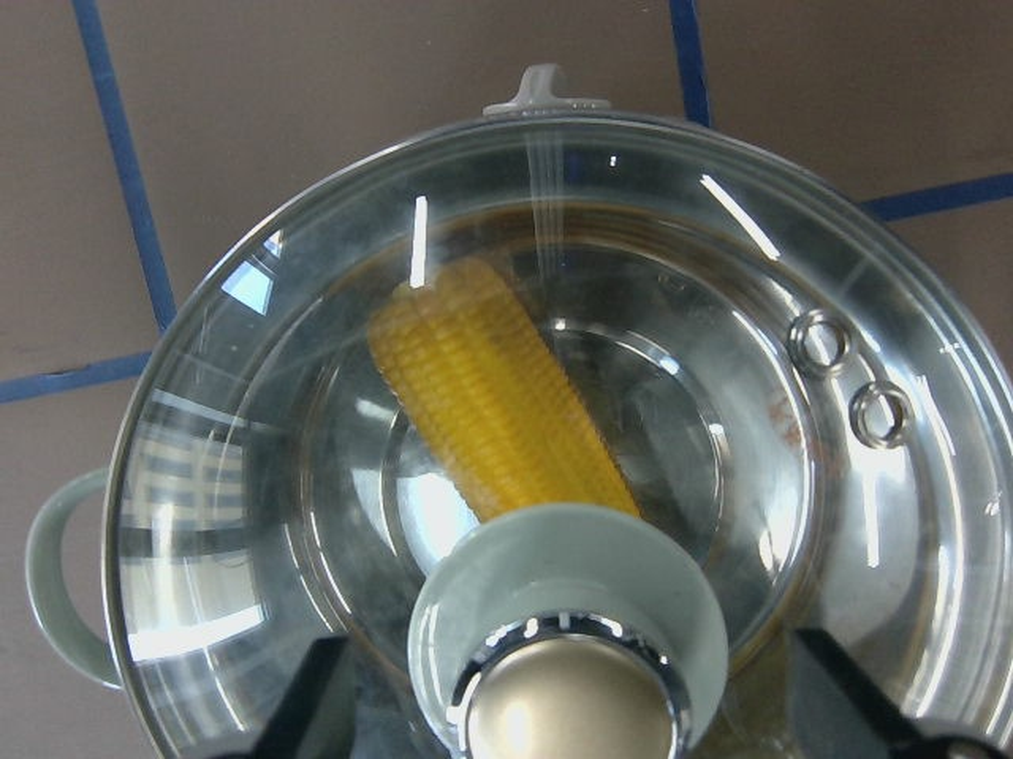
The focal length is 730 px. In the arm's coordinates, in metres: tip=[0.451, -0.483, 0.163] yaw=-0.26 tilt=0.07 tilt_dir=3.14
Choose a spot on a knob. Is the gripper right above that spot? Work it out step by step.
Knob: at (569, 713)
Spot straight below the gripper: (565, 649)
Offset right in the picture: about 0.000 m
Offset up in the picture: about 0.000 m
Picture right, in the arm's axes = (cos(yaw), sin(yaw)) = (cos(-0.26), sin(-0.26)) = (0.966, -0.257)
Picture up, in the arm's axes = (-sin(yaw), cos(yaw)) = (0.257, 0.966)
Move = offset right * picture right + offset up * picture up = 0.000 * (0.966, -0.257) + 0.000 * (0.257, 0.966) = (0.000, 0.000) m
New position = tip + move = (0.451, -0.483) + (0.000, 0.000) = (0.451, -0.483) m
Distance to move = sqrt(0.000^2 + 0.000^2) = 0.000 m
Lined up (within 0.02 m)? 0.000 < 0.02, so yes
